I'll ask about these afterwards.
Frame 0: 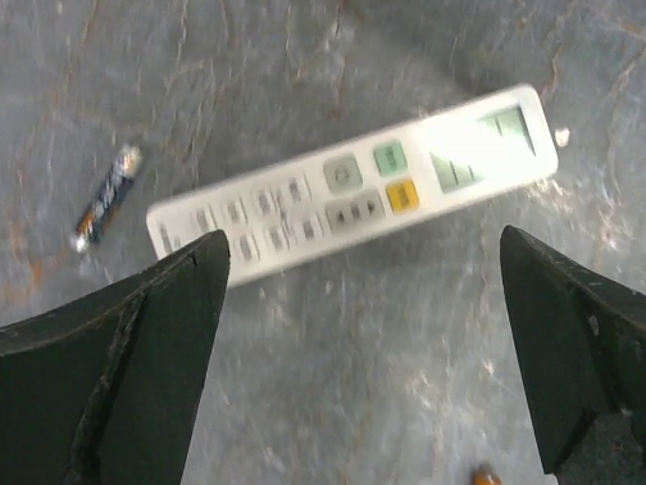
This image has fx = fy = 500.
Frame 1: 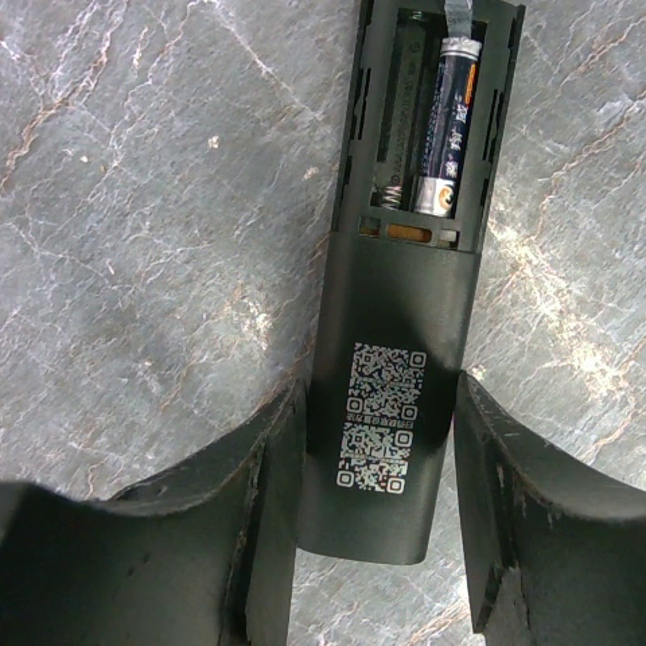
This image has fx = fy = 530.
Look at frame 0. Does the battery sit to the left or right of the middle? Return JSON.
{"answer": "left"}

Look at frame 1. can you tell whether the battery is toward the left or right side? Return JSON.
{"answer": "right"}

